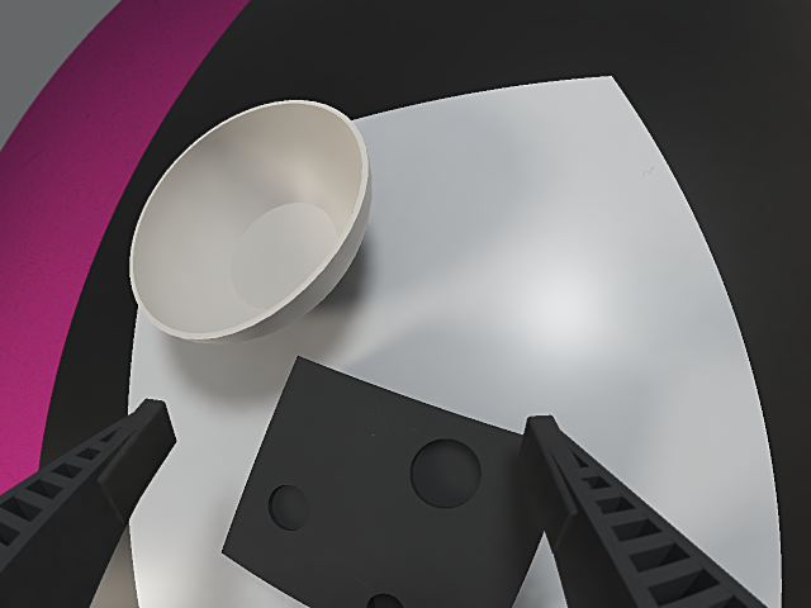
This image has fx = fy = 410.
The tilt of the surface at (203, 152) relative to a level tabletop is 80 deg.
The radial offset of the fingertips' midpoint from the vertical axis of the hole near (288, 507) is 0.04 m.
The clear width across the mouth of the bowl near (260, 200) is 0.12 m.
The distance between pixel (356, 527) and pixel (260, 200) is 0.17 m.
